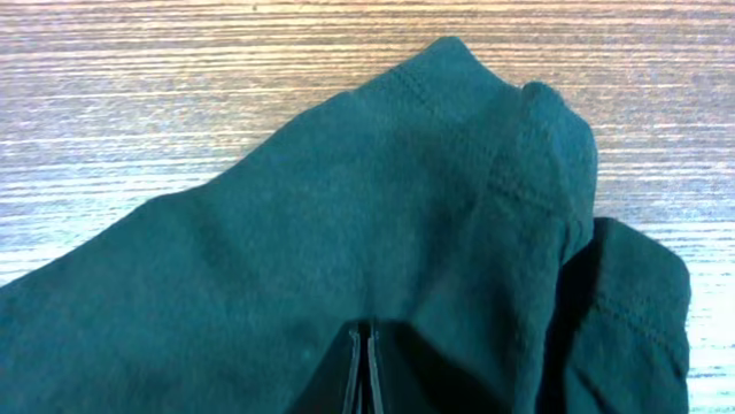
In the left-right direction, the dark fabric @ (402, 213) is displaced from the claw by 0.4 in to the right.
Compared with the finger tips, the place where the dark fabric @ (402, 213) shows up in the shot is higher.
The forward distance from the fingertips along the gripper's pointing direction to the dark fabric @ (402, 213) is 1.2 in.
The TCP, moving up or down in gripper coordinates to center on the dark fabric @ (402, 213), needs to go 0.8 in up.
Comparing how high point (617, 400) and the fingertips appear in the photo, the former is lower.
